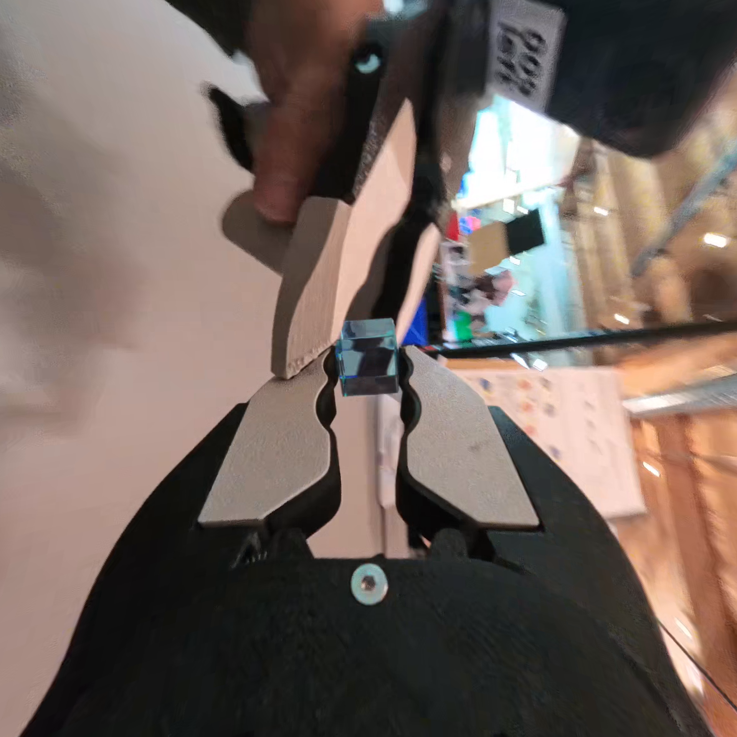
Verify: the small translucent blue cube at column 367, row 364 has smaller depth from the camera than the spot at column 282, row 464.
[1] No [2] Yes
[1]
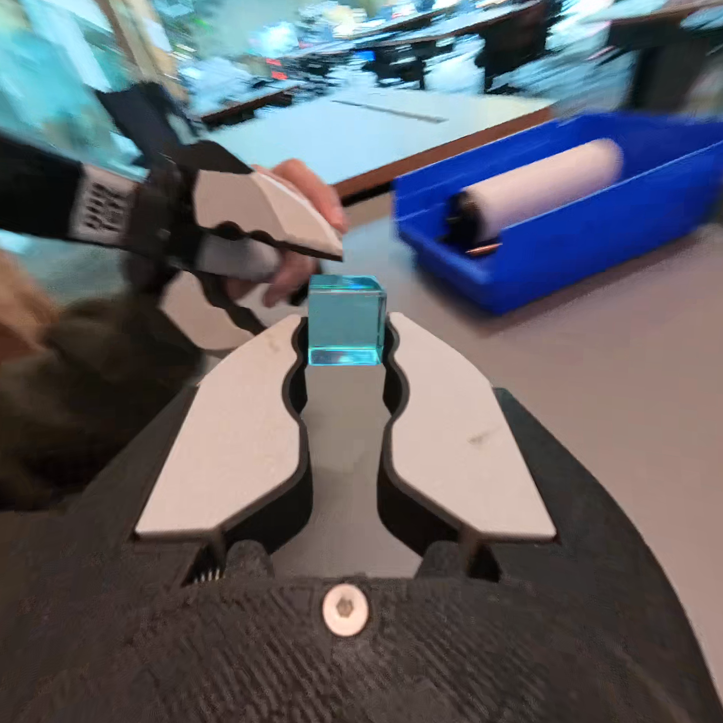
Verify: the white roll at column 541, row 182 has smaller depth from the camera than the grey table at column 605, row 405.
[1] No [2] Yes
[1]
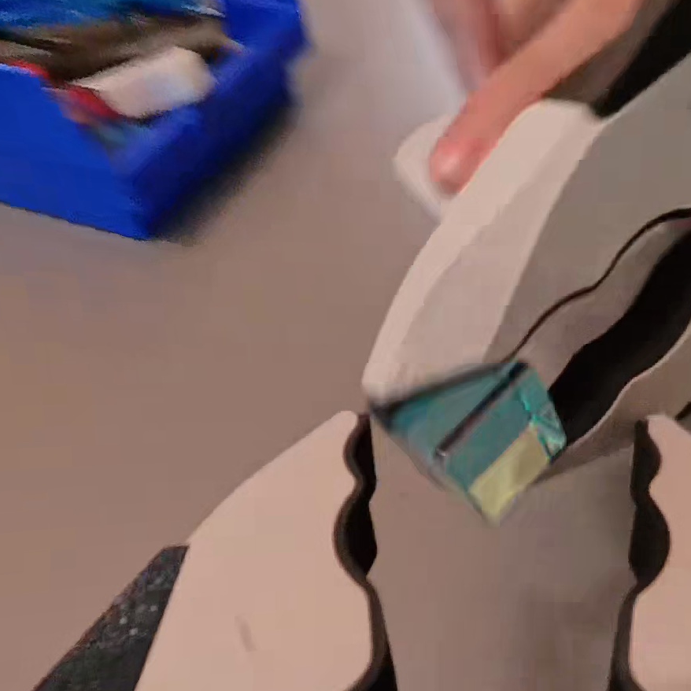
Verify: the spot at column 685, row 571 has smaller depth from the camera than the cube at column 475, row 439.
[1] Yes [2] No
[1]
